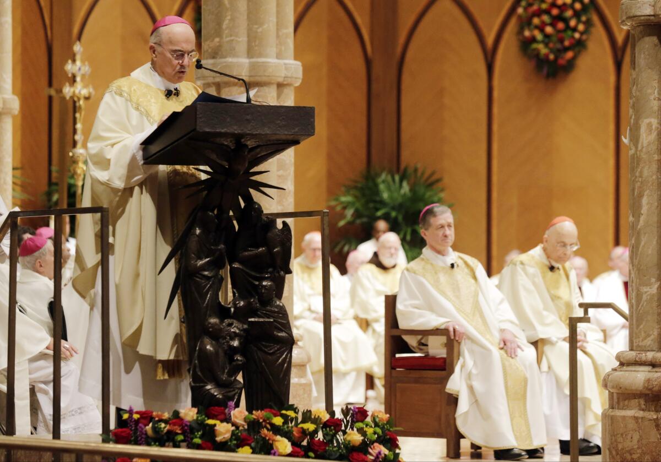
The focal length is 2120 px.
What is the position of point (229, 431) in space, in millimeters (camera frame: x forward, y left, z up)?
(7603, 363, -720)

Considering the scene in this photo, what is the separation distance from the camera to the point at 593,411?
15.2 meters

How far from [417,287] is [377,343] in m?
6.26

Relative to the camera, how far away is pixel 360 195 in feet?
87.0

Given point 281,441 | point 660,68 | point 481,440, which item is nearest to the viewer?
point 281,441

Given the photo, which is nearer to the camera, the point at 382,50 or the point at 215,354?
the point at 215,354

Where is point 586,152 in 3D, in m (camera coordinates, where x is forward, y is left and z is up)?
(26.71, -3.23, 0.99)

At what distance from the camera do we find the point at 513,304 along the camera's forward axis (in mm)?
16289

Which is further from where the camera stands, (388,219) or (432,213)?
(388,219)

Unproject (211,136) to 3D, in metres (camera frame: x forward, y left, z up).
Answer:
(7.59, 0.43, 0.34)

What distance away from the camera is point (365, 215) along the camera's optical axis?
2623 cm

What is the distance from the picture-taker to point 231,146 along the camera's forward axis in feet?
26.2

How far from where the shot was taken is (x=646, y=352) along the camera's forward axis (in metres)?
11.0

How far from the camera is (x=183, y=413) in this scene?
25.6 ft

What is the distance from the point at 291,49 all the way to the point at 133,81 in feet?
14.2

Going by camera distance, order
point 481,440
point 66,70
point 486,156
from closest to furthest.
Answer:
1. point 481,440
2. point 66,70
3. point 486,156

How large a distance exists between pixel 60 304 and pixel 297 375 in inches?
204

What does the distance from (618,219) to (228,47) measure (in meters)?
14.8

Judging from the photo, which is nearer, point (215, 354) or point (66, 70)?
point (215, 354)

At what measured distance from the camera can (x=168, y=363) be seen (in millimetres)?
8809

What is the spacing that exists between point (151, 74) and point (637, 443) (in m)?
3.40

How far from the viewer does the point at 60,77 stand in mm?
27172

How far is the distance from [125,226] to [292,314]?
177 inches
